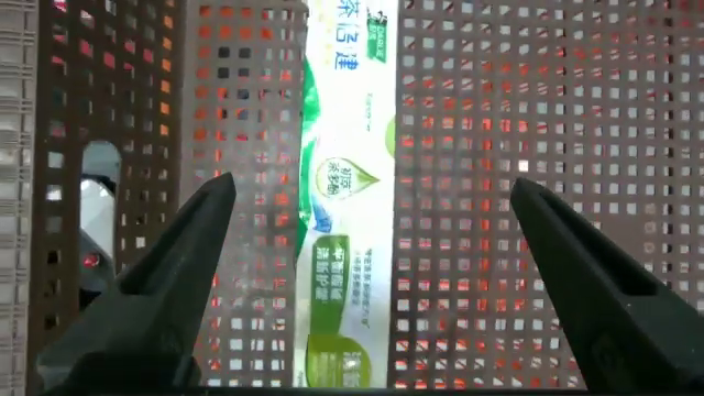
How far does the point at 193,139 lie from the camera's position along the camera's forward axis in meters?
0.19

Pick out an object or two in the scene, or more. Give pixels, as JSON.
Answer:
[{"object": "green toothpaste box", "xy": [347, 220]}]

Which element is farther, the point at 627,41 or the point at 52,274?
the point at 627,41

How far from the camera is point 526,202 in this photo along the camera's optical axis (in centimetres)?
11.2

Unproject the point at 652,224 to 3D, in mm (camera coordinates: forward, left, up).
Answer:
(199, -171, -15)

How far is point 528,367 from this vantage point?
19.3 cm

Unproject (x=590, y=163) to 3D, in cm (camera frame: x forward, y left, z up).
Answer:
(19.7, -13.4, 1.9)

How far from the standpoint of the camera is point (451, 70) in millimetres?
191

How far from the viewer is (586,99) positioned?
0.20 metres

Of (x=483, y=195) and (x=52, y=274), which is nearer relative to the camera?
(x=52, y=274)

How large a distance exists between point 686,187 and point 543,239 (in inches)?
6.49

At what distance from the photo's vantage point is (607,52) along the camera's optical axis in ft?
0.64

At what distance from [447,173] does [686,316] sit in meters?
0.13

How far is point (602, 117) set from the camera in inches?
7.74

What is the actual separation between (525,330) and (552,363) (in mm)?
24

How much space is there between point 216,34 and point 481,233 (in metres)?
0.17

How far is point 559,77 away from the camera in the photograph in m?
0.19
